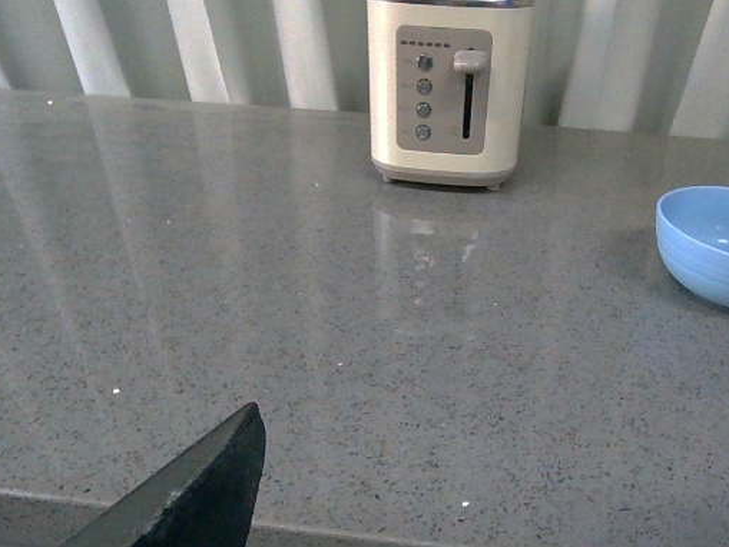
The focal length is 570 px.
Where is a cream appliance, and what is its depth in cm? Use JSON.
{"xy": [449, 35], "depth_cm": 48.9}
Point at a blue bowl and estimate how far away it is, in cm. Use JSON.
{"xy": [719, 254], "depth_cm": 36.1}
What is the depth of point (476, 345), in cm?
36.2
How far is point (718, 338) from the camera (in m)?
0.376
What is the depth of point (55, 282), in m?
0.409
